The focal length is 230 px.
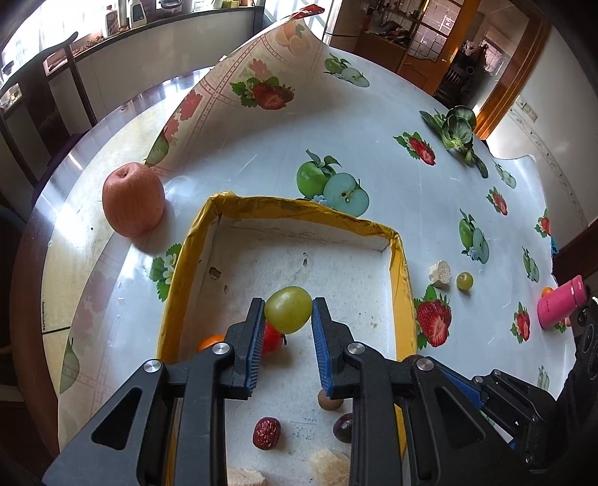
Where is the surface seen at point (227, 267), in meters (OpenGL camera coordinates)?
(-0.054, -0.020, -0.202)

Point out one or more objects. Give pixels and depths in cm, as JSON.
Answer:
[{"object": "tomato", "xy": [271, 338], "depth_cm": 16.0}, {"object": "tabletop", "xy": [392, 179], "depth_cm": 27.7}, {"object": "yellow-rimmed tray", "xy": [402, 268], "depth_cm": 19.7}, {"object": "red date", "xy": [266, 433], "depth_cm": 13.0}, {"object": "green grape", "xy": [289, 310], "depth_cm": 11.0}, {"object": "large apple", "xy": [133, 199], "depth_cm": 17.1}]

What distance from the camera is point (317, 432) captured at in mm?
147

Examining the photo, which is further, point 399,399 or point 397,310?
point 397,310

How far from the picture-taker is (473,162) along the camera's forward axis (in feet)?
1.176

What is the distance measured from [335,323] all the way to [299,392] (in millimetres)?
110

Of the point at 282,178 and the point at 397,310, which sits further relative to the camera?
the point at 282,178

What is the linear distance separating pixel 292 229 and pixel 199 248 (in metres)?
0.091

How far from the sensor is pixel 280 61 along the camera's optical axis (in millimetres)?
283

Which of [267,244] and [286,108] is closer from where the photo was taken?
[267,244]

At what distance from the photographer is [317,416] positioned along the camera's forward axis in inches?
6.11

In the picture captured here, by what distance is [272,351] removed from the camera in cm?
16.1

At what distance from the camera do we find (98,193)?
253mm

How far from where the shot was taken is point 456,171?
32.4cm

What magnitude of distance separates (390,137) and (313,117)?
0.395ft

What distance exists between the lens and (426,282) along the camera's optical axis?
9.33 inches

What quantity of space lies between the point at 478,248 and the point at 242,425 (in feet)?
1.288

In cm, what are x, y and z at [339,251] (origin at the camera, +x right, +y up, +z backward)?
(5.3, -0.6, -23.1)
